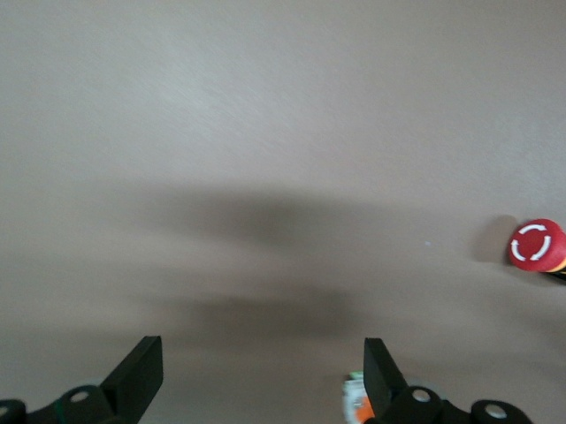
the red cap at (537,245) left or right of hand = right
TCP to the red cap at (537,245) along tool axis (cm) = 7.0
